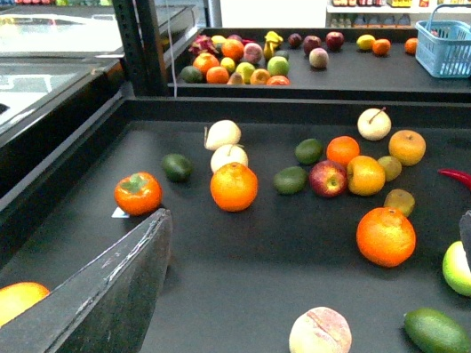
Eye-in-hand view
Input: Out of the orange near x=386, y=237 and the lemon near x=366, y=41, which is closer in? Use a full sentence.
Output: Weighing the orange near x=386, y=237 against the lemon near x=366, y=41 for camera distance, the nearer is the orange.
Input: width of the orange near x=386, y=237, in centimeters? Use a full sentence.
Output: The span of the orange near x=386, y=237 from edge to edge is 10 centimeters.
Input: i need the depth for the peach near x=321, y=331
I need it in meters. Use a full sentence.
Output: The estimated depth of the peach near x=321, y=331 from the camera is 0.46 meters.
